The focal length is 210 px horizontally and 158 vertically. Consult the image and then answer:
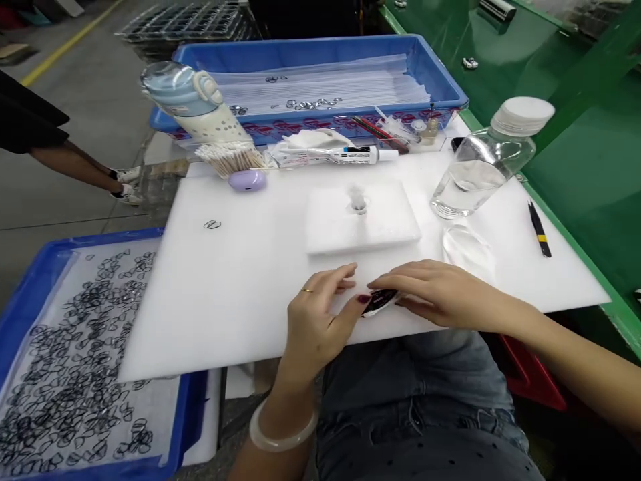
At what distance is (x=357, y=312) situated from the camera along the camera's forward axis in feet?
0.664

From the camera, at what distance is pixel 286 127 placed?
40.9cm

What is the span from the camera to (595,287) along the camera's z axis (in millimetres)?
203

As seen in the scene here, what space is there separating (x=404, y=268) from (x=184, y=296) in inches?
11.04

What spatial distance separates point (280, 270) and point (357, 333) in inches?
5.82

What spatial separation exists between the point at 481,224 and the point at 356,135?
33.0cm

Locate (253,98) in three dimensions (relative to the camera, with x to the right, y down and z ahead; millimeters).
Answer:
(-146, -435, 538)

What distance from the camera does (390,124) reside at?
0.349m

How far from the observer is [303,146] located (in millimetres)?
391

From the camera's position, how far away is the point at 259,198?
0.381 metres

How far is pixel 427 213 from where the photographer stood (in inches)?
11.83

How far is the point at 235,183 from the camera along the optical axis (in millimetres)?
383

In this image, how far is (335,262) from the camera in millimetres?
297

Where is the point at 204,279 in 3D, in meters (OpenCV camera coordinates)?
(-0.148, 0.068, 0.326)

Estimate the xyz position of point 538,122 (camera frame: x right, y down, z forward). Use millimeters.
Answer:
(172, -126, 134)

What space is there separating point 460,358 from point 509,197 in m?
0.359

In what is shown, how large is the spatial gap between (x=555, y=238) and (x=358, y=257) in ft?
0.951

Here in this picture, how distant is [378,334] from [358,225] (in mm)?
177
